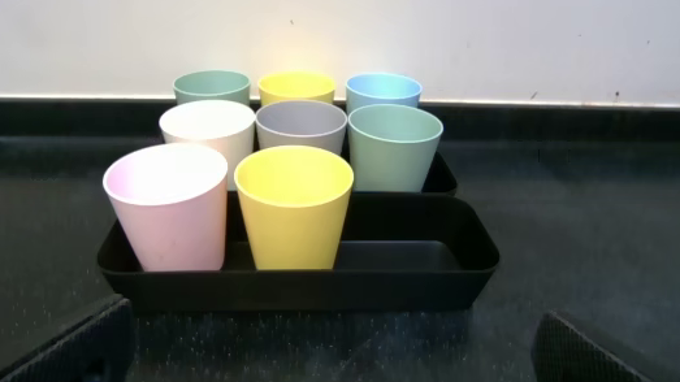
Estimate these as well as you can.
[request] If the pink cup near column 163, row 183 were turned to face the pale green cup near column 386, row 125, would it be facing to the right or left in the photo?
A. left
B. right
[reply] B
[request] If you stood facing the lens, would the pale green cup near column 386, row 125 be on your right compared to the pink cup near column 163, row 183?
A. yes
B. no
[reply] B
